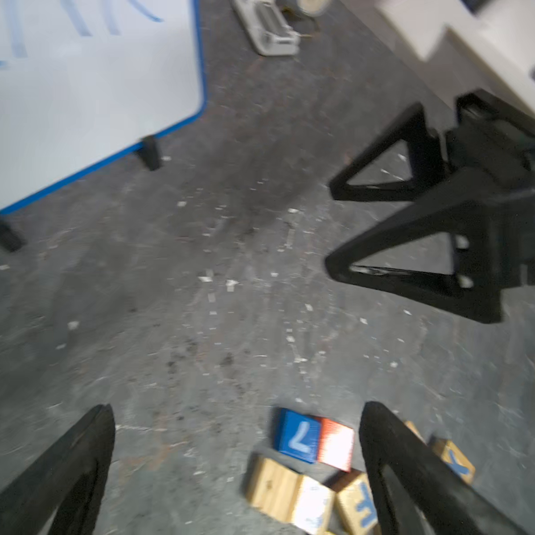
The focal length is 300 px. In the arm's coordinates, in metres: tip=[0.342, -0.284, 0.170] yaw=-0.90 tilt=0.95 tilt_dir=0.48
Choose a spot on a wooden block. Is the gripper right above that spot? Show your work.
Wooden block: at (272, 487)
Going straight down, the gripper lands at: (186, 417)
Gap right in the image ≈ 0.064 m
Gap up in the image ≈ -0.043 m
Image right, in the arm's axes = (cos(yaw), sin(yaw)) = (cos(-0.90), sin(-0.90)) = (0.622, -0.783)
Image up, in the arm's axes = (-sin(yaw), cos(yaw)) = (0.783, 0.622)
Move = gap right × image right + gap up × image up = 0.064 × (0.622, -0.783) + (-0.043) × (0.783, 0.622) = (0.006, -0.077) m
Target = tip + move = (0.342, -0.284) + (0.006, -0.077) = (0.348, -0.361) m
Distance to move = √(0.006² + (-0.077)²) = 0.077 m
Lined up (within 0.02 m)? 0.077 ≥ 0.02, so no
